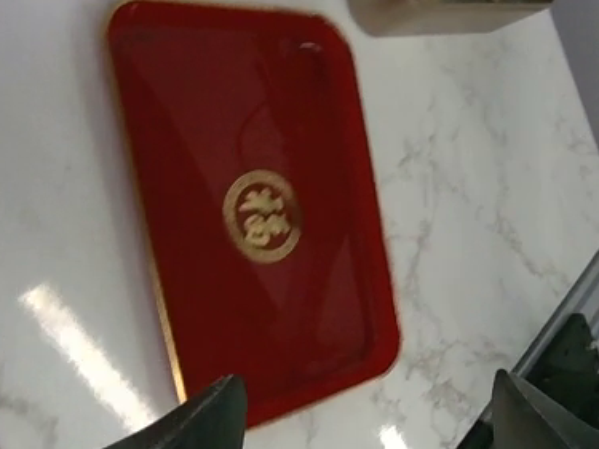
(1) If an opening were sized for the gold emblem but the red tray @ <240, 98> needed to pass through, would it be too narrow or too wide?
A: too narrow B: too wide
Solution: A
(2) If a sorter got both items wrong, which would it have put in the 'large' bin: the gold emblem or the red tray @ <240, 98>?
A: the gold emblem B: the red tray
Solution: A
